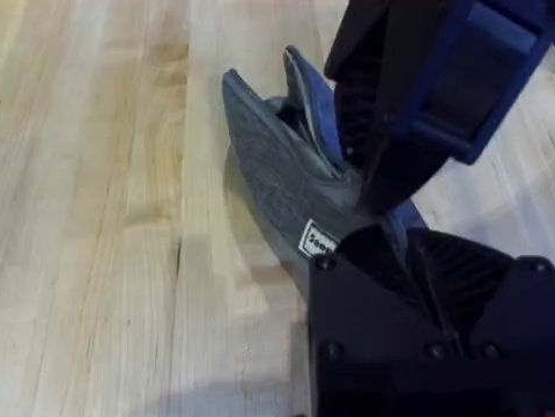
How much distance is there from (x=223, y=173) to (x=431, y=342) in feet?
0.947

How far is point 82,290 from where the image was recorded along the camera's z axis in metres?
0.329

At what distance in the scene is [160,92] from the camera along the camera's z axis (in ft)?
1.372

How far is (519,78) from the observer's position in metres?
0.133

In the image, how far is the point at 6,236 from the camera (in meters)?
0.353

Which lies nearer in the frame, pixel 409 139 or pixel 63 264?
pixel 409 139

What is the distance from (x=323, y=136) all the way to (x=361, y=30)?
2.62 inches

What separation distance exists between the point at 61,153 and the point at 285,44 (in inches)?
9.44

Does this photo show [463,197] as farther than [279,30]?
No

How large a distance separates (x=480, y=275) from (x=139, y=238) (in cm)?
27.9

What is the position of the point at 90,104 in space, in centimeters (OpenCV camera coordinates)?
(-17.7, -9.9, 41.5)

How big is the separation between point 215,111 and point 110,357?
8.96 inches

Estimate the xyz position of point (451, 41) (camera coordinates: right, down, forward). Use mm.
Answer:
(52, -50, 124)

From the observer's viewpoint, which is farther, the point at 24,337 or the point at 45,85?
the point at 45,85

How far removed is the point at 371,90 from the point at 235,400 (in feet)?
0.717

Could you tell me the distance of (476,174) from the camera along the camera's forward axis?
1.180 feet

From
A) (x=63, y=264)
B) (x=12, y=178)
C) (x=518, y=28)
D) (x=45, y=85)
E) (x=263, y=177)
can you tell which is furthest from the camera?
(x=45, y=85)

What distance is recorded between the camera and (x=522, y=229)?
0.333 meters

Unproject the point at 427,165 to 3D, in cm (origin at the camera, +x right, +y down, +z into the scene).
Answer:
(5.6, -1.6, 15.4)

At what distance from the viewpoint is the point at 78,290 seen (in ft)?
1.079

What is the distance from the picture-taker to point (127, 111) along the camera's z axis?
0.408m

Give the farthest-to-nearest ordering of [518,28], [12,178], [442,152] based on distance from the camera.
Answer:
[12,178] > [442,152] > [518,28]

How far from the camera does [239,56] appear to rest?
0.436m
